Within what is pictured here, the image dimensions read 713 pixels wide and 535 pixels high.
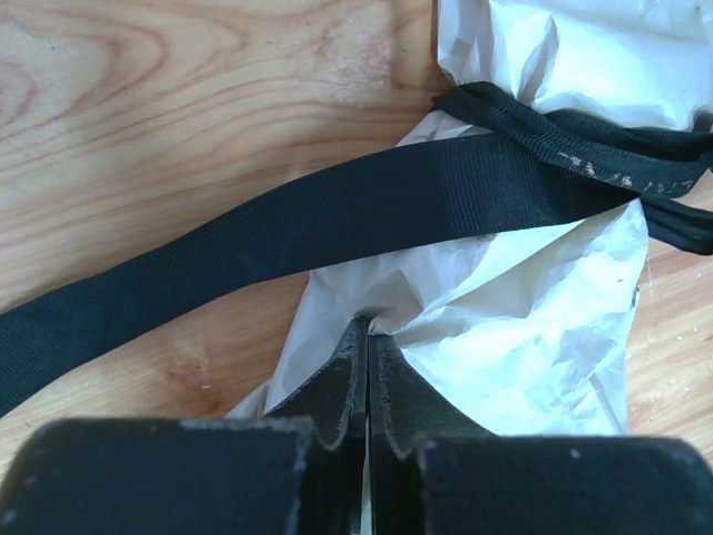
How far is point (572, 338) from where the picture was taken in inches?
6.20

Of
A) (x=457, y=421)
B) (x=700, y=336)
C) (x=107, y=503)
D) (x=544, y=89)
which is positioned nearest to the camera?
(x=107, y=503)

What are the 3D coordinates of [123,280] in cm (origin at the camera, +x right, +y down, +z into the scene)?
(-6.3, 0.3, 13.2)

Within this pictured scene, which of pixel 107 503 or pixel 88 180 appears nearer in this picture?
pixel 107 503

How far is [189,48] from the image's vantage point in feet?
0.37

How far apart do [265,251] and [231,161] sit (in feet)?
0.09

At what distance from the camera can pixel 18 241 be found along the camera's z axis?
4.79 inches

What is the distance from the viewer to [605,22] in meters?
0.10

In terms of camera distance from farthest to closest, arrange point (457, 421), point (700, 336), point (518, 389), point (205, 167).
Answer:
point (700, 336) → point (518, 389) → point (205, 167) → point (457, 421)

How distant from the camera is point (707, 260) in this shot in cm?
22.7

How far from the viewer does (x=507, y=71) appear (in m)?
0.11

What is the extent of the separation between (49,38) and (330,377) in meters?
0.09

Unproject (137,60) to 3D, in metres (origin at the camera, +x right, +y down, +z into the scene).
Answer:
(-0.050, -0.047, 0.112)

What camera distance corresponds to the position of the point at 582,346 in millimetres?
160

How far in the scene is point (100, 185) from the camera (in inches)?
4.79

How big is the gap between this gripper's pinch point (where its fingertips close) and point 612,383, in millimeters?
97

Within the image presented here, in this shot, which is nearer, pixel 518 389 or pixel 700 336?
pixel 518 389

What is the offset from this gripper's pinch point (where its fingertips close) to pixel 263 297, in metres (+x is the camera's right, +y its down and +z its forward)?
(-0.033, -0.010, 0.004)

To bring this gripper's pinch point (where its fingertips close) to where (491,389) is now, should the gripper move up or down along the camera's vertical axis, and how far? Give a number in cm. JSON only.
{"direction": "down", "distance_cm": 2.3}

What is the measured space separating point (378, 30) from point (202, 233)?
72 mm

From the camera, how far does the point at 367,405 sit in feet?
0.28

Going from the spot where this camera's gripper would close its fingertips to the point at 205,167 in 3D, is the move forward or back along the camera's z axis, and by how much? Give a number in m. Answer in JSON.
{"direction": "back", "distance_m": 0.021}

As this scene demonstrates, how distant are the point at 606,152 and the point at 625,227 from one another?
0.03 meters

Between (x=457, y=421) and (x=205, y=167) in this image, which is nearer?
(x=457, y=421)

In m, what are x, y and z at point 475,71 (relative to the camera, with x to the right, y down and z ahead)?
(0.029, -0.047, 0.115)

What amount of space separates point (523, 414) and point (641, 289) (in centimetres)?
9.9

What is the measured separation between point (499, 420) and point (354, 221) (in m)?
0.09
